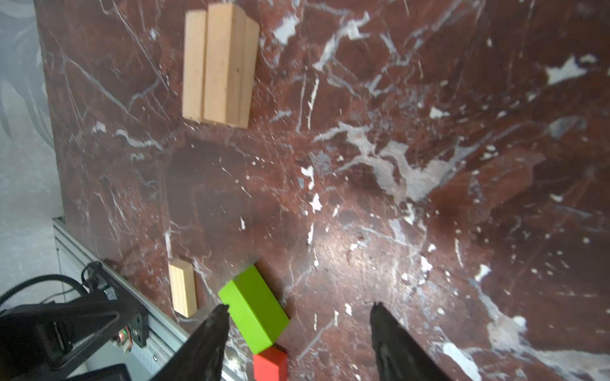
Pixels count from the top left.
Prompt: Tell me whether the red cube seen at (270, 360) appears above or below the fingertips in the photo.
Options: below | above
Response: below

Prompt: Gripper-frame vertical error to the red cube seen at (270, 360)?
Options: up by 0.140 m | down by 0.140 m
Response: down by 0.140 m

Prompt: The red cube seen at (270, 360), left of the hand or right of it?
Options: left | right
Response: left

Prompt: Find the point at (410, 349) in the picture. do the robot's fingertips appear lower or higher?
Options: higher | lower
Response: higher

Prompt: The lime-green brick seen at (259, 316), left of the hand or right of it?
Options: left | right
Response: left

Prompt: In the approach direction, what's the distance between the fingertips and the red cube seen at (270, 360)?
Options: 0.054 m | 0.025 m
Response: 0.054 m

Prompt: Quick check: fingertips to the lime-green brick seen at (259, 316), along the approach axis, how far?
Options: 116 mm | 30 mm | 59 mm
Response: 59 mm

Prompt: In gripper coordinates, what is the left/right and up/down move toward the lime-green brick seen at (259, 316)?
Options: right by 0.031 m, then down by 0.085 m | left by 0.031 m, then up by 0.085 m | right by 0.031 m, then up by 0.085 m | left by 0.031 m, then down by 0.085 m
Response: left by 0.031 m, then down by 0.085 m

